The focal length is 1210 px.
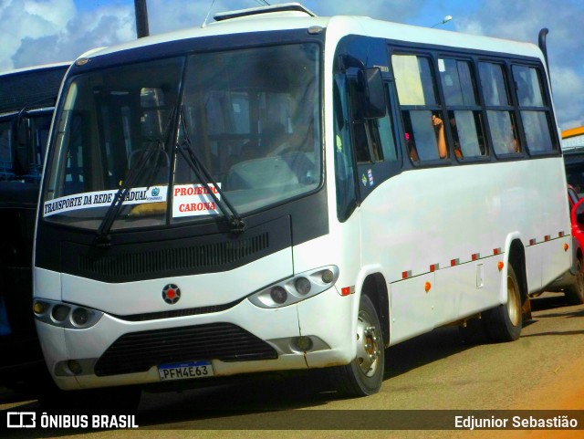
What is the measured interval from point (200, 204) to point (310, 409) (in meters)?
1.82

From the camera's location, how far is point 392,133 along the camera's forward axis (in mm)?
11164

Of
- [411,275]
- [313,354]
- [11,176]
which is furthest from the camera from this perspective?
[11,176]

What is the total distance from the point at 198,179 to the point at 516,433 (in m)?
3.19

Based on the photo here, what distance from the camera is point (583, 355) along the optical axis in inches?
461

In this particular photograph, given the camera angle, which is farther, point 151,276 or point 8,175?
point 8,175

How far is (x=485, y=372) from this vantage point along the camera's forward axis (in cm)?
1105

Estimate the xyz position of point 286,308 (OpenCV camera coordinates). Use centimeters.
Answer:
(-4, 67, 905)

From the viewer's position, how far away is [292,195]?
364 inches

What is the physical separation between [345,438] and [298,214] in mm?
1934

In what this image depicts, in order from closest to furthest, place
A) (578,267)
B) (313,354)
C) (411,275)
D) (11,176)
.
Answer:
(313,354), (411,275), (11,176), (578,267)

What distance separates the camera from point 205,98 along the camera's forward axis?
975cm

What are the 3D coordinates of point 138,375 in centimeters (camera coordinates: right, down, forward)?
(-119, 120, 933)

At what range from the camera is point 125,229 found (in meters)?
9.42

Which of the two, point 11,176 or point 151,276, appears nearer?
point 151,276

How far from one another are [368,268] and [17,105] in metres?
6.53

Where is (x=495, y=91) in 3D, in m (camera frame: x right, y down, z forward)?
(2.43, -1.52, 14.41)

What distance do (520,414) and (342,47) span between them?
3.46 m

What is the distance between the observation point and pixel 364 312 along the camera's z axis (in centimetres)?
987

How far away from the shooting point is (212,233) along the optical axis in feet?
30.2

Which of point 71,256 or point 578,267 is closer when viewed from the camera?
point 71,256

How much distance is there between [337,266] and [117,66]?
2705 millimetres

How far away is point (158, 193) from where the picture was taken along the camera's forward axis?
31.0 feet
